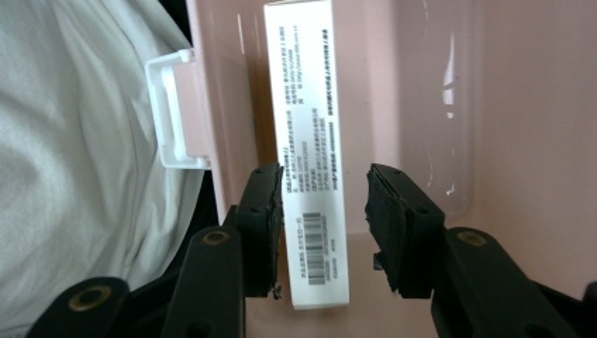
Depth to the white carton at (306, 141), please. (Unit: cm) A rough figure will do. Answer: 13
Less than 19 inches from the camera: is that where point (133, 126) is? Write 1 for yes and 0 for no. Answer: 1
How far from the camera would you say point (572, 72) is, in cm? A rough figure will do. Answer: 14
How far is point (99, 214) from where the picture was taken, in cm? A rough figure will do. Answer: 22
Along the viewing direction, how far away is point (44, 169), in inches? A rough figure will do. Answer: 7
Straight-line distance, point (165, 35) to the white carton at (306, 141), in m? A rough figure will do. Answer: 0.20
